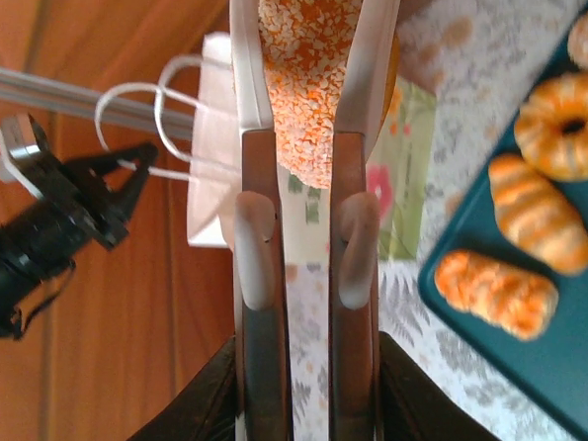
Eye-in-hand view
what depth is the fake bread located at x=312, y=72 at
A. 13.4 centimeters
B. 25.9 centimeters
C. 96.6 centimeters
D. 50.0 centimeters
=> A
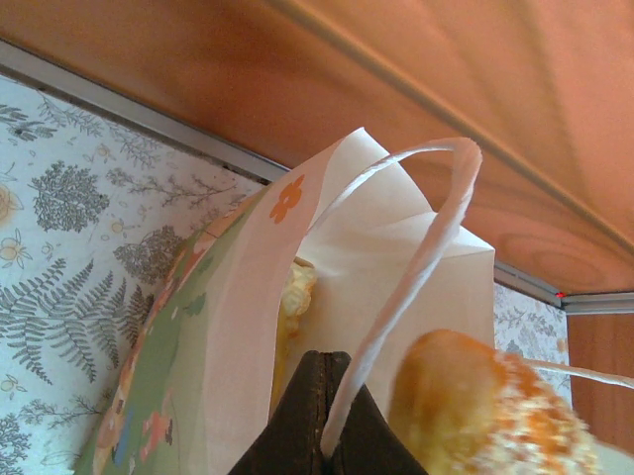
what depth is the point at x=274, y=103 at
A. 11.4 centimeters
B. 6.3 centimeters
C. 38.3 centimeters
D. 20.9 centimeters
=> C
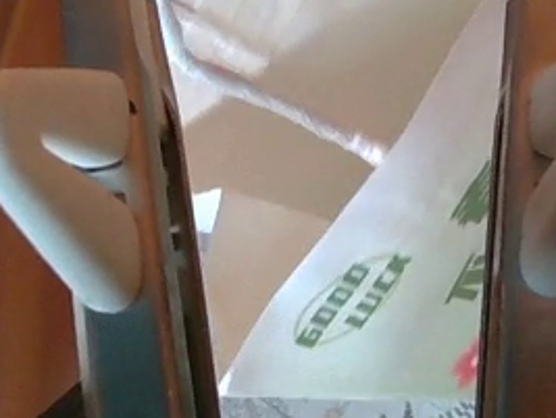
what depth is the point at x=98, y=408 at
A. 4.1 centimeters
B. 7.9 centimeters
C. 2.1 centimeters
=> B
